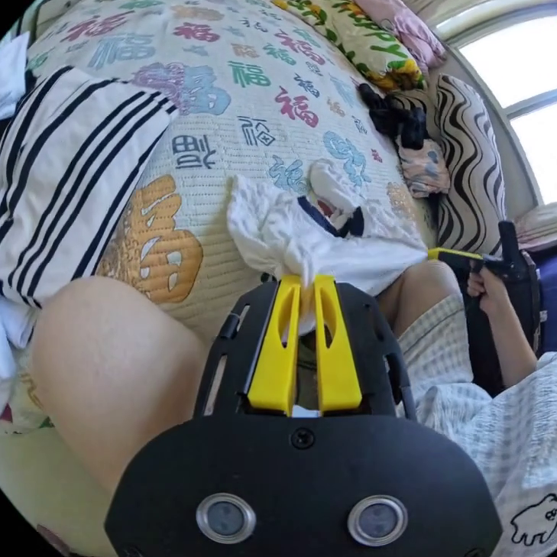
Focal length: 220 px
> whats closer to the camera the spot at pixel <335, 133> or the spot at pixel <291, 147>
the spot at pixel <291, 147>
> From where this photo was taken, how far away is the spot at pixel <301, 110>? No need to be exact. Say it as you would aloud.
forty-eight centimetres
> Find the depth of the spot at pixel <404, 202>. No need to be exact. Say it as you would aloud.
sixty-eight centimetres
> Where along the depth axis is the spot at pixel <176, 225>, counting from the camera? No need to be exact. Say it as you would aloud.
thirty centimetres
> Please report the distance between the lens and the spot at pixel <402, 170>. No need to be exact. Say it as you would aloud.
seventy-five centimetres
> What's the camera's distance to the spot at pixel <353, 164>? No need to be exact. Say it as you would aloud.
fifty-four centimetres
